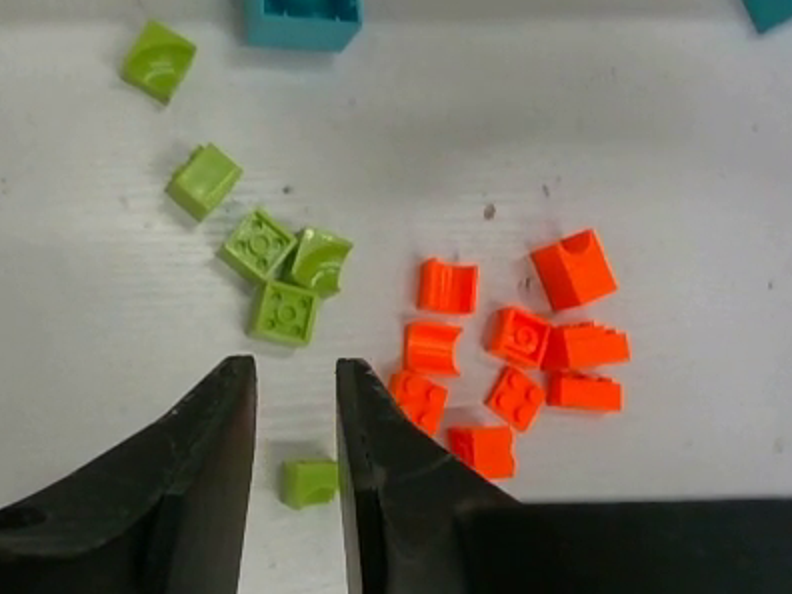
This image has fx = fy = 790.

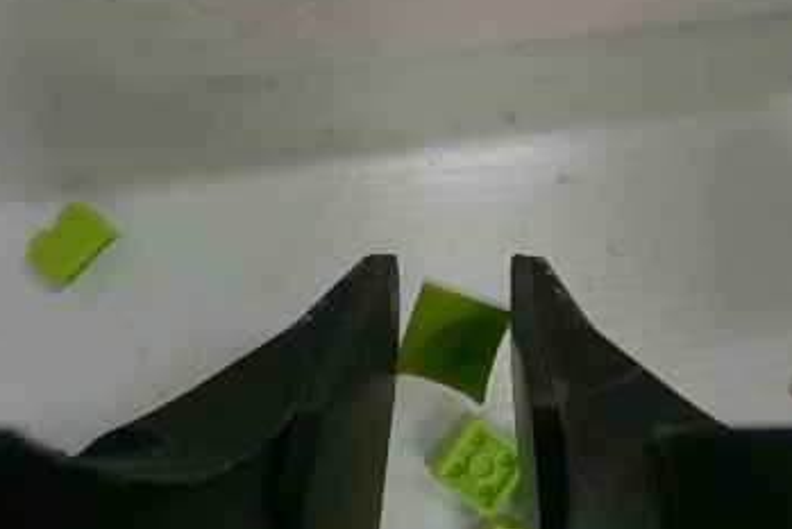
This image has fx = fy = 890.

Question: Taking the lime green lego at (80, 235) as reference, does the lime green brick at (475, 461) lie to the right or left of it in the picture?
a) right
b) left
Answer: a)

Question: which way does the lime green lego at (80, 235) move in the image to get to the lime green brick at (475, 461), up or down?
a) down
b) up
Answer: a)

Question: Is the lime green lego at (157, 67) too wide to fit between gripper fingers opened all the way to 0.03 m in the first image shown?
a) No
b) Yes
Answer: a)

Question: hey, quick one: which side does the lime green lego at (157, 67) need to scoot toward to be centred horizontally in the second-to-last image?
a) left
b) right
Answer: b)

